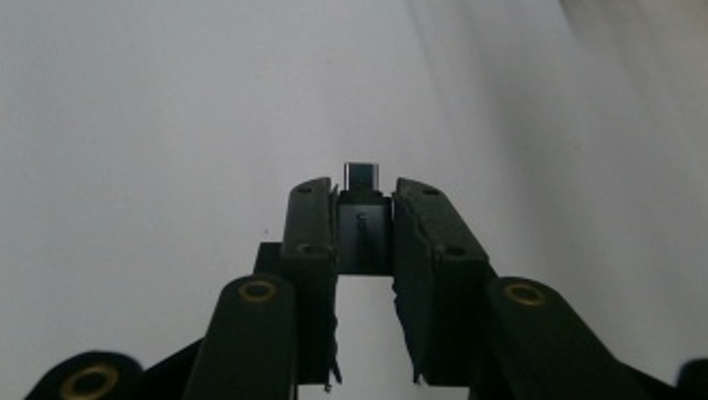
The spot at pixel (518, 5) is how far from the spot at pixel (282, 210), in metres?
0.132 m
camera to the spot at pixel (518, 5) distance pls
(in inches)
7.9 in
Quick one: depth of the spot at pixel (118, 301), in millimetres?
168 mm
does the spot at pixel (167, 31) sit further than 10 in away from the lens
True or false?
False
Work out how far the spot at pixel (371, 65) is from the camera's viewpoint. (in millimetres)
192 mm
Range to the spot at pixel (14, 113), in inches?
7.0 in
